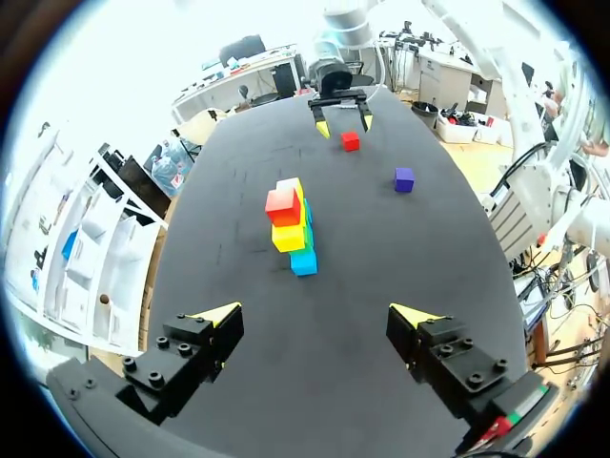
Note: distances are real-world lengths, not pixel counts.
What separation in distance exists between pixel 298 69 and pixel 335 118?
2.080 meters

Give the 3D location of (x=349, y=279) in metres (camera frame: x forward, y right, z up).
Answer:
(0.270, 0.049, -0.063)

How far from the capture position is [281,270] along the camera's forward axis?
0.968 feet

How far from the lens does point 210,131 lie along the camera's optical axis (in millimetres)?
1332

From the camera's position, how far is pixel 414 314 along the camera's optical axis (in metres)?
0.084

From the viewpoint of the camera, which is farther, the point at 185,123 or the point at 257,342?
the point at 185,123

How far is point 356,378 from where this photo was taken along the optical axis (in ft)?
0.652

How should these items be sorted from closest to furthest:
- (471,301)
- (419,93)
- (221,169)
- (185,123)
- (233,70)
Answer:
1. (471,301)
2. (221,169)
3. (185,123)
4. (419,93)
5. (233,70)

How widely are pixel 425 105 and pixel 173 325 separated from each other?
2.162 meters

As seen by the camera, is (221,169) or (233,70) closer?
(221,169)

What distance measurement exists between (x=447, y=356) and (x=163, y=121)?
10.532 feet

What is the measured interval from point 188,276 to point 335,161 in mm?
370

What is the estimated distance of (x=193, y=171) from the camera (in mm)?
503

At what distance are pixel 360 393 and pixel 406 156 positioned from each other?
1.417 ft

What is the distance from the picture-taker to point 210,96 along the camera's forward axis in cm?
240.1

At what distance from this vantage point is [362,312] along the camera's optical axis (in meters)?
0.243

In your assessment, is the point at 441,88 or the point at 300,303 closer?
the point at 300,303

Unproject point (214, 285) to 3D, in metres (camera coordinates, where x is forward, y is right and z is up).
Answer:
(0.300, -0.166, -0.088)

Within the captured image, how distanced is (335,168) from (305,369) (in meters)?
0.354

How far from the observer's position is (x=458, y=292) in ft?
0.734

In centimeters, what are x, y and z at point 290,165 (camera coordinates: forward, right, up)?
(41.5, -5.1, 14.6)

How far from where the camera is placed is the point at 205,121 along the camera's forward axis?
4.078 feet

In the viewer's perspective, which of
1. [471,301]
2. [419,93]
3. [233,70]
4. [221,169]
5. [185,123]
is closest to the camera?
[471,301]
